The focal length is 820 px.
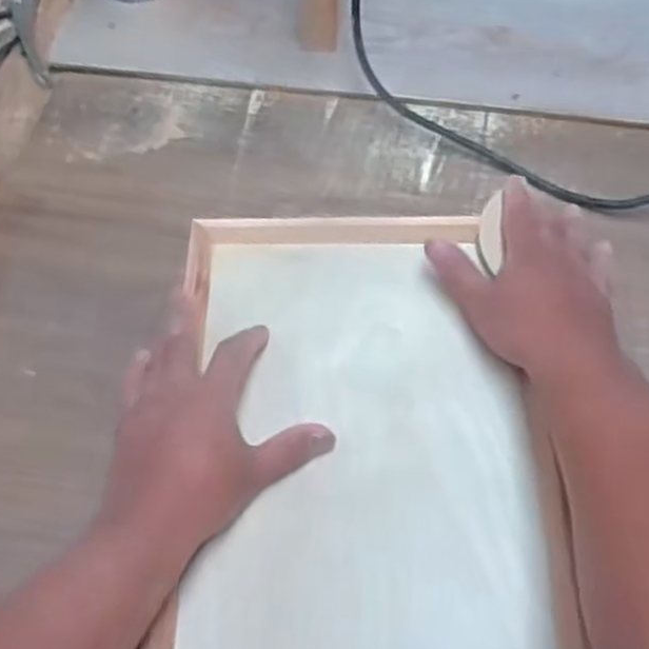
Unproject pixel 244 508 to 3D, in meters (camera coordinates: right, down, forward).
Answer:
(-0.047, 0.108, 0.489)

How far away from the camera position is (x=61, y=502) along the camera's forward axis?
525 mm

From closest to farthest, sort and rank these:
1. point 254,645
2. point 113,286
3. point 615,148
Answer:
point 254,645 < point 113,286 < point 615,148

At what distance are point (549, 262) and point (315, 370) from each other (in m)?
0.16

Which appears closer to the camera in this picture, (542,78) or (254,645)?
(254,645)

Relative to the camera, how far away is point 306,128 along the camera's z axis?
668 millimetres

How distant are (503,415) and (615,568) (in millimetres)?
147

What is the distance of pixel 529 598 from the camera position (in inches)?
18.43

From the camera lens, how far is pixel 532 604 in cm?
46.6

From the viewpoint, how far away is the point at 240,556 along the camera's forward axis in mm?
482

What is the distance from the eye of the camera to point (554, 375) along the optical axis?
1.554 feet

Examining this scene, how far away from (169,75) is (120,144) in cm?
8.4

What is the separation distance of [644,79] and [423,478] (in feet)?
1.32

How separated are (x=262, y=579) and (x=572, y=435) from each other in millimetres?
191

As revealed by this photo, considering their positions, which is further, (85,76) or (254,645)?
(85,76)

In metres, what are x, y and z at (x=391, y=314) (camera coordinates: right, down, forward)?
(0.045, -0.007, 0.558)

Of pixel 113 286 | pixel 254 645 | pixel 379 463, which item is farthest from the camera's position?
pixel 113 286

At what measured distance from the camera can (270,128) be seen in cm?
66.9

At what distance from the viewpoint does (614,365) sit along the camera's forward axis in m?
0.45

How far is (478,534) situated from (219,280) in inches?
9.45

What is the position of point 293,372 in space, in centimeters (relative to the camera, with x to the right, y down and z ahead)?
(-2.1, 3.1, 54.1)

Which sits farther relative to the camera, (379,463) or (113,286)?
(113,286)

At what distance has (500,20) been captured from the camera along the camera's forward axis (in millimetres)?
717
